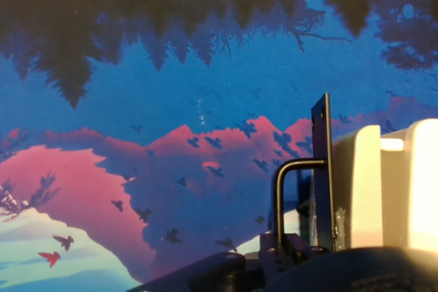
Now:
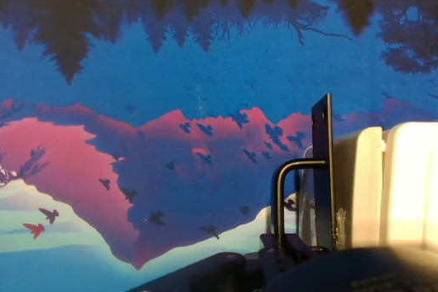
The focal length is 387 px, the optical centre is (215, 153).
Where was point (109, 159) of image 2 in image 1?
[120, 180]
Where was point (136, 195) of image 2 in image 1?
[150, 214]
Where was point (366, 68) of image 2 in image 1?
[368, 69]
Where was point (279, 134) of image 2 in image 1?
[288, 141]
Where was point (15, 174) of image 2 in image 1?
[26, 203]
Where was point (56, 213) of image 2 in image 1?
[70, 239]
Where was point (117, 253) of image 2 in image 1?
[136, 274]
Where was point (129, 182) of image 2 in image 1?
[142, 202]
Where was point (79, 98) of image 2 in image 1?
[85, 122]
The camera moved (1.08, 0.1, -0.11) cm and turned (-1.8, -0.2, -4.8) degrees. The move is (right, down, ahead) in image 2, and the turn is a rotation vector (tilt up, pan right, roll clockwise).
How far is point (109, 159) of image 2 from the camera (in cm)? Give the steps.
Match in image 1: (120, 180)
Lens distortion: small
Without the rotation = (120, 180) rotated by (1.8, 0.2, 4.8) degrees = (120, 160)
Shift in x = 120 - 109 = 11 px
Pixels from centre = 120 - 215 = -95 px
Depth = (focal length * move right - pixels from centre * move ahead) / shift = (387 * 1.08 - (-95) * (-0.11)) / 11 = (417.96 - 10.45) / 11 = 407.51 / 11 = 37.0 cm
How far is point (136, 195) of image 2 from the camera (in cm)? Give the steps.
Match in image 1: (150, 214)
Lens distortion: small
Without the rotation = (150, 214) rotated by (1.8, 0.2, 4.8) degrees = (147, 196)
Shift in x = 147 - 136 = 11 px
Pixels from centre = 147 - 215 = -68 px
Depth = (focal length * move right - pixels from centre * move ahead) / shift = (387 * 1.08 - (-68) * (-0.11)) / 11 = (417.96 - 7.48) / 11 = 410.48 / 11 = 37.3 cm
